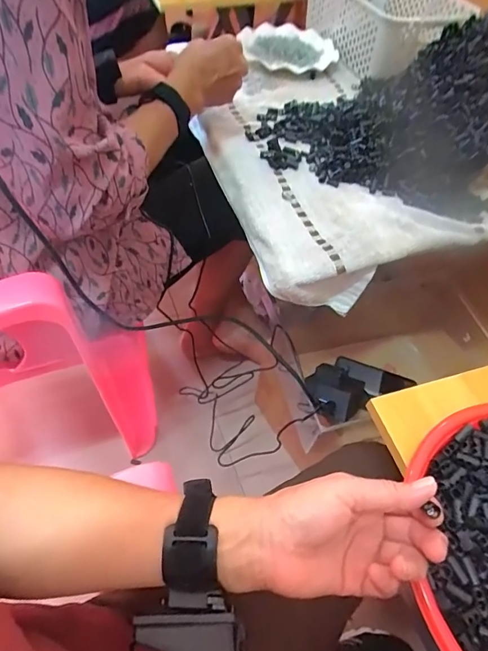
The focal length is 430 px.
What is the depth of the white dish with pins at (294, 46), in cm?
79.9
